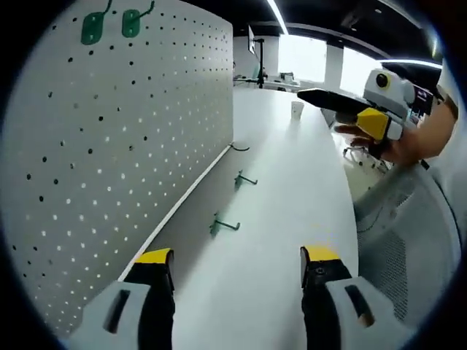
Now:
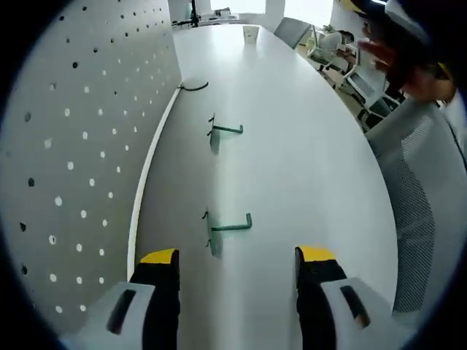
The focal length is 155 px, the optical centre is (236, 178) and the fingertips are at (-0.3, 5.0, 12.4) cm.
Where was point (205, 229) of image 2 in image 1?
[212, 220]
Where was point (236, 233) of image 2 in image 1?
[227, 229]
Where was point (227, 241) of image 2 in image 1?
[220, 231]
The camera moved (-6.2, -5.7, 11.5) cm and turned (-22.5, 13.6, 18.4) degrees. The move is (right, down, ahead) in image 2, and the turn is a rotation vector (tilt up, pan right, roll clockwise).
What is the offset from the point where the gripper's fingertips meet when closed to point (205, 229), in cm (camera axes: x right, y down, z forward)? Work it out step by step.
In image 1: (212, 220)
Lens distortion: small
Corrected for the turn = (212, 220) rotated by (22.5, -13.6, -18.4) degrees = (179, 171)
Disparity in y = 171 − 229 = -58 px
Pixels from centre = 171 − 178 = -7 px
Depth = (focal length × move down − pixels from centre × move ahead) / disparity = (155 × (-5.7) − (-7) × 11.5) / (-58) = (-883.5 − (-80.5)) / (-58) = -803 / (-58) = 13.8 cm
Right of the camera ≈ -2.9 cm
Down from the camera ≈ 4.9 cm
From the fingertips = (right, down, depth) − fingertips = (-2.9, 4.9, 13.8) − (-0.3, 5.0, 12.4) = (-2.6, -0.1, 1.4) cm
Between the fingers? maybe
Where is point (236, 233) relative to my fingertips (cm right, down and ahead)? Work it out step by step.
In image 1: (227, 229)
Lens distortion: small
Corrected for the turn = (227, 229) rotated by (22.5, -13.6, -18.4) degrees = (197, 174)
Disparity in y = 174 − 233 = -59 px
Pixels from centre = 174 − 178 = -4 px
Depth = (focal length × move down − pixels from centre × move ahead) / disparity = (155 × (-5.7) − (-4) × 11.5) / (-59) = (-883.5 − (-46)) / (-59) = -837.5 / (-59) = 14.2 cm
Right of the camera ≈ 0.0 cm
Down from the camera ≈ 5.3 cm
From the fingertips = (right, down, depth) − fingertips = (0.0, 5.3, 14.2) − (-0.3, 5.0, 12.4) = (0.3, 0.3, 1.8) cm
Between the fingers? no
